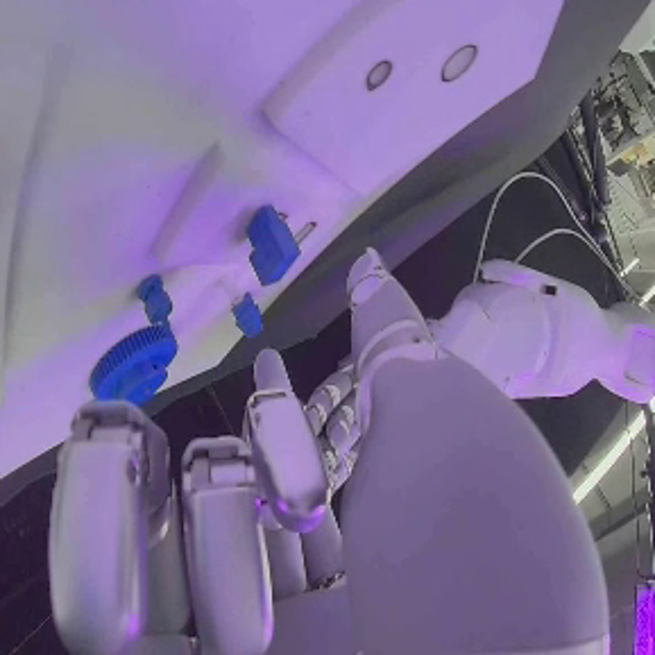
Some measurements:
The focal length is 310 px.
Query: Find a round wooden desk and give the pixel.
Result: round wooden desk not visible
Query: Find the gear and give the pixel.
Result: [130, 366]
